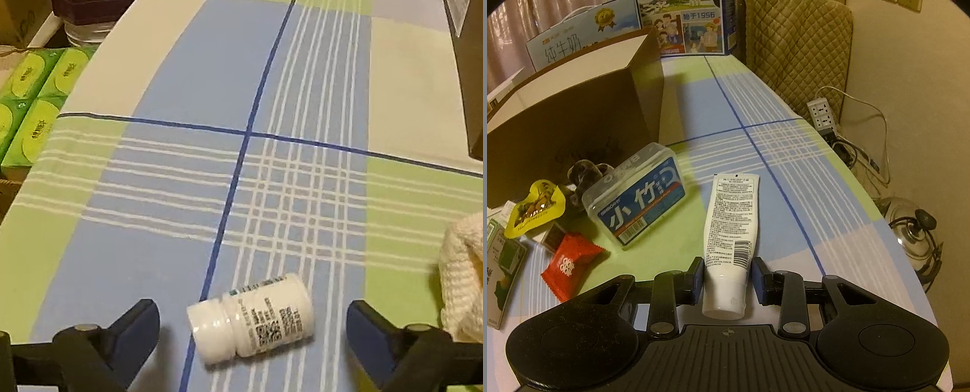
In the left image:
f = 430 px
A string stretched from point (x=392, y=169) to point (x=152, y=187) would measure 135 millimeters.
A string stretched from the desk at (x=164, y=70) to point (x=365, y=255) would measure 187 millimeters.
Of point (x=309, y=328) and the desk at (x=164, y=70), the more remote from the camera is the desk at (x=164, y=70).
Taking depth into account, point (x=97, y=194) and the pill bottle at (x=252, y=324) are 119 millimeters apart.
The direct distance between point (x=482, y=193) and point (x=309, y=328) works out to 145 millimeters.
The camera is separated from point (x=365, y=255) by 203 millimeters.
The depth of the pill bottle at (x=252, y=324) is 155 millimeters.
